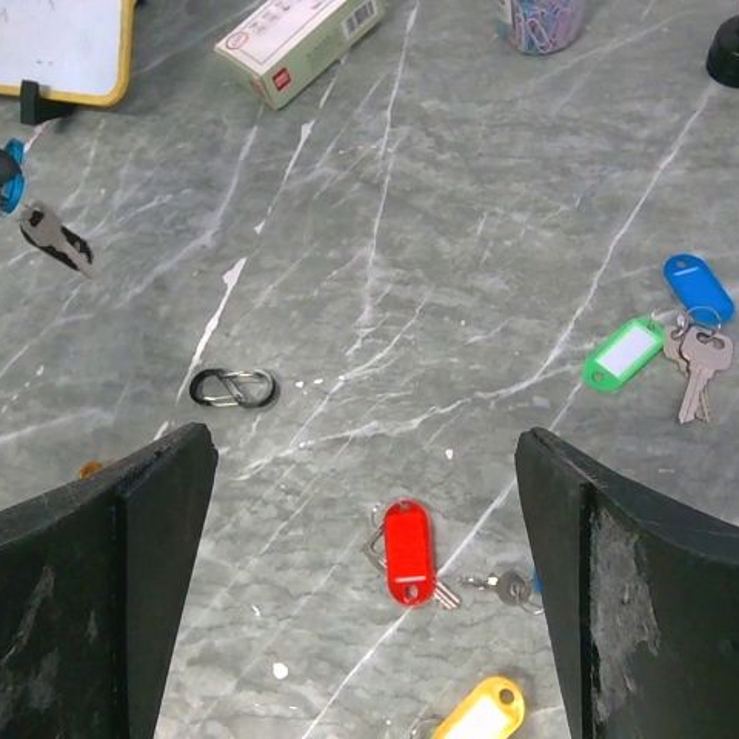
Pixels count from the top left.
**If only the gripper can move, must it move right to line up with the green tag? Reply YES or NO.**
YES.

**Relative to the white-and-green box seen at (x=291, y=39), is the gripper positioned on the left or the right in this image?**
Right.

